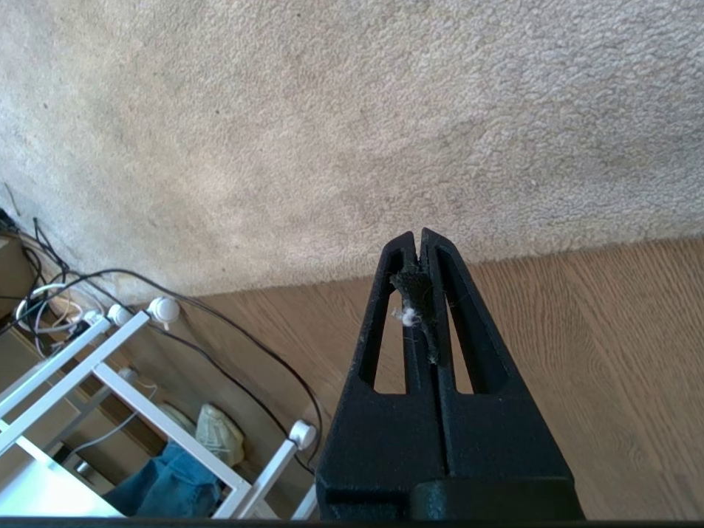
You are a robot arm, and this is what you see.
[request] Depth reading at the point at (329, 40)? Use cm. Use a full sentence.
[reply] From where the picture was taken, the point at (329, 40) is about 33.9 cm away.
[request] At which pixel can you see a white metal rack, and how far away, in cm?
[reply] (126, 391), 79.3 cm
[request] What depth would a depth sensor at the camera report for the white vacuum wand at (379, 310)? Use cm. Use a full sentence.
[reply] The camera can't see the white vacuum wand from here.
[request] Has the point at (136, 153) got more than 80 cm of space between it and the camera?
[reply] no
